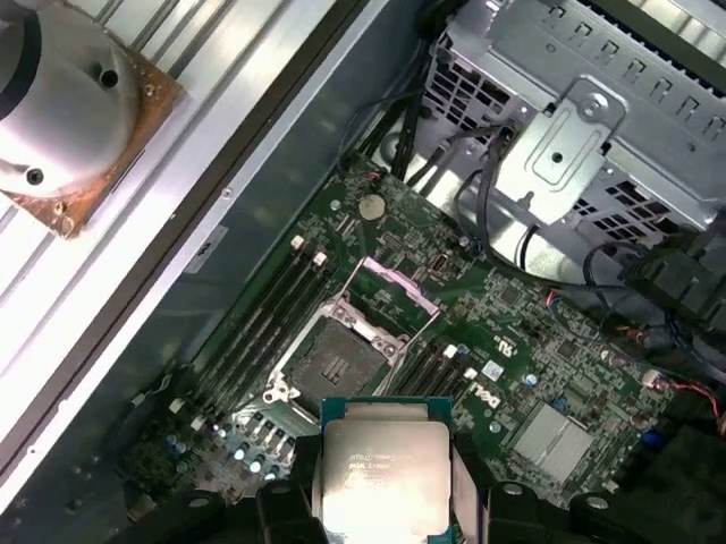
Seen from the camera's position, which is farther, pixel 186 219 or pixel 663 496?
pixel 663 496

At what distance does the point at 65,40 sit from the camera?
30.9 centimetres

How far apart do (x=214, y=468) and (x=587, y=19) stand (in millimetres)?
389

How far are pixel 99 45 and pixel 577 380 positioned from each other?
0.440 meters

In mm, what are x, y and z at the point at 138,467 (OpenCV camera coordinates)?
(-167, 143, 335)

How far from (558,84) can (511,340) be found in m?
0.177

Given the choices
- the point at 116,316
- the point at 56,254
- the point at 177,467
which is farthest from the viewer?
the point at 56,254

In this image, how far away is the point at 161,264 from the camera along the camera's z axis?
0.191 metres

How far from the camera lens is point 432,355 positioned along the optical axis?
0.331 metres

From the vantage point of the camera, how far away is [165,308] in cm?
23.3

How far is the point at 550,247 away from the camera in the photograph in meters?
0.353

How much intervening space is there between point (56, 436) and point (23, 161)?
0.230 m

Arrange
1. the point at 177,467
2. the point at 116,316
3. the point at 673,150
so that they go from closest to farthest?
1. the point at 116,316
2. the point at 673,150
3. the point at 177,467

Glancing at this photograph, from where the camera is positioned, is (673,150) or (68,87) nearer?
(673,150)

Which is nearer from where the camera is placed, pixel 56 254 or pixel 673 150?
pixel 673 150

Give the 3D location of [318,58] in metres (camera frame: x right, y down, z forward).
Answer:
(-0.018, -0.095, 0.194)

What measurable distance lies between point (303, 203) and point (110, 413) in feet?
0.612

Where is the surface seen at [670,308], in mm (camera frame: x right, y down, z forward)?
(192, 20, 275)

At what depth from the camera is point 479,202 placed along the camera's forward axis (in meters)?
0.281

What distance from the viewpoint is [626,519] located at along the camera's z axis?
0.325ft

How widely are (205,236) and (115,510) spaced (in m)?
0.202

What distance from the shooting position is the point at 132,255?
365mm

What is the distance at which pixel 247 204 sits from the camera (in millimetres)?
220
